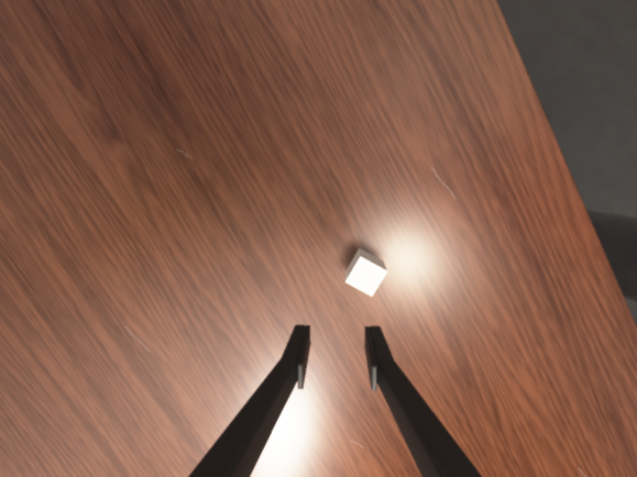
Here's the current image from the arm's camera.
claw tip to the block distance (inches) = 2.6
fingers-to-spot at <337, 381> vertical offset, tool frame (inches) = down 3.8
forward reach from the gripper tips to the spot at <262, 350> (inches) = 3.5
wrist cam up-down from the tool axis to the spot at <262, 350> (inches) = down 2.7
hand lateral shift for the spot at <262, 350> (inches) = left 2.6
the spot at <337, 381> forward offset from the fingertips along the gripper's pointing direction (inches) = 3.5
